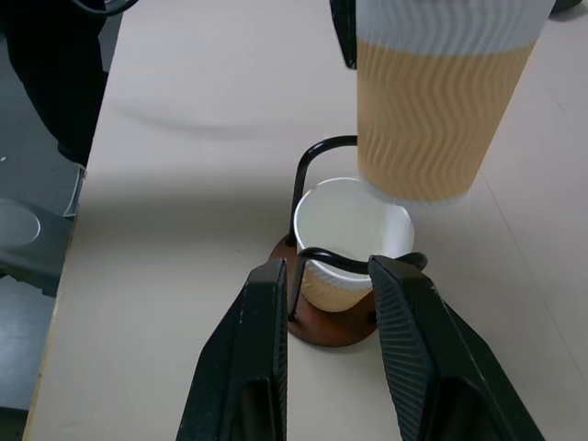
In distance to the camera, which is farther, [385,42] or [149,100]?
[149,100]

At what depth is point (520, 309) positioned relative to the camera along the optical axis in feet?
0.994

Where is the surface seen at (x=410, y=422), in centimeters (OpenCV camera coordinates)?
(2.4, 4.0, 7.1)

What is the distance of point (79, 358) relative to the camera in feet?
0.819

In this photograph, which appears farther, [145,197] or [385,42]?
[145,197]

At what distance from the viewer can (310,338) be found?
263mm

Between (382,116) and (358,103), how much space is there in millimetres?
17

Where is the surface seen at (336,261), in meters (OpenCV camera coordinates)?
(0.024, 0.021, 0.188)

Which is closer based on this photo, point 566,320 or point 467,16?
point 467,16

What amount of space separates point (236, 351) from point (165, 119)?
357 millimetres

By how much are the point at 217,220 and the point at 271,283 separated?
23.9 cm

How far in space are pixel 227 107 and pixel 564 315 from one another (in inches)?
14.79

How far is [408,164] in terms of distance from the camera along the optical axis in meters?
0.154

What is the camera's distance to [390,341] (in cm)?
8.2

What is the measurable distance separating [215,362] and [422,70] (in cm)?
11.5

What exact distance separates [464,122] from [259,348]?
0.119 metres

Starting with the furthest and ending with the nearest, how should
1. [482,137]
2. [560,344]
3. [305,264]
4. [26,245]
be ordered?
[26,245], [560,344], [305,264], [482,137]

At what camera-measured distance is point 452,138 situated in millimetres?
141

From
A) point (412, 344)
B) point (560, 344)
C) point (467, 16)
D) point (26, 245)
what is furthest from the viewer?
point (26, 245)

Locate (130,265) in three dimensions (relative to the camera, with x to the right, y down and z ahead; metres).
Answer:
(-0.127, 0.036, 0.286)

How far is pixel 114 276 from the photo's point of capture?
281mm

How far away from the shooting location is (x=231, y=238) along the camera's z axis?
304 millimetres

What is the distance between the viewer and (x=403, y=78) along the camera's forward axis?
129mm
